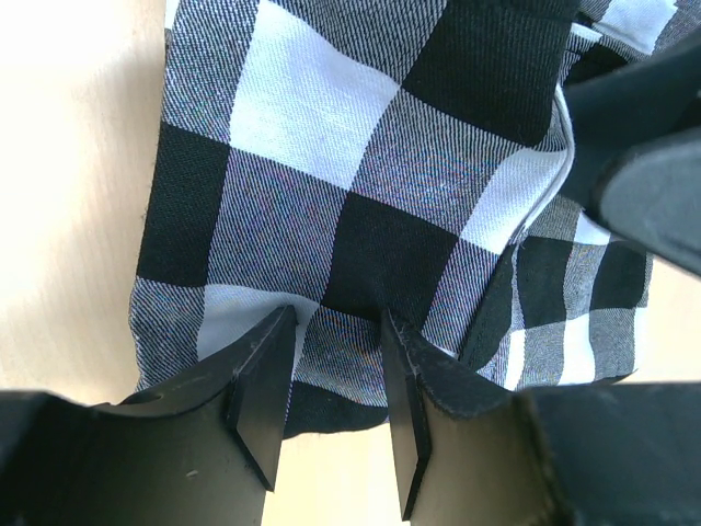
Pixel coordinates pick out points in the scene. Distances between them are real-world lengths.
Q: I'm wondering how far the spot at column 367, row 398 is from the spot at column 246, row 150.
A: about 0.099 m
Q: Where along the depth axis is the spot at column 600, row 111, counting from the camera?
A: about 0.143 m
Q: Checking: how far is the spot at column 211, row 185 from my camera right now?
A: about 0.120 m
